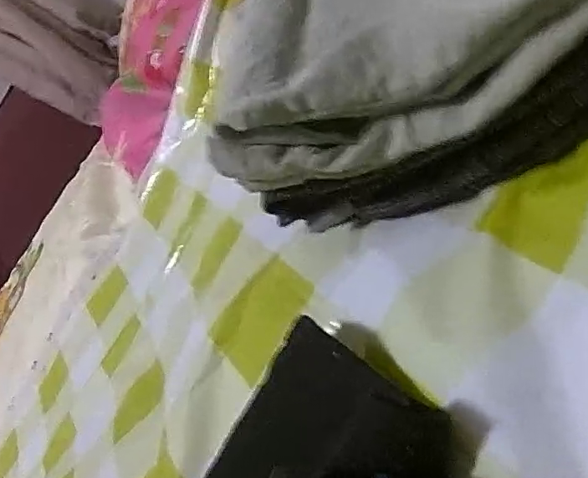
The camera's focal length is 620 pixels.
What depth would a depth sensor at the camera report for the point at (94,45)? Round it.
193 centimetres
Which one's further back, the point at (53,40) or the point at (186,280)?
the point at (53,40)
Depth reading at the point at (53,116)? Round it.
193 centimetres
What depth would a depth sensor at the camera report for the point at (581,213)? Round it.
17 centimetres
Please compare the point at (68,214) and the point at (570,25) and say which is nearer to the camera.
the point at (570,25)
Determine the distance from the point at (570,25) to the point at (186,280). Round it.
32 centimetres
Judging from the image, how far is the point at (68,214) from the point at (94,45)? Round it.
123 centimetres
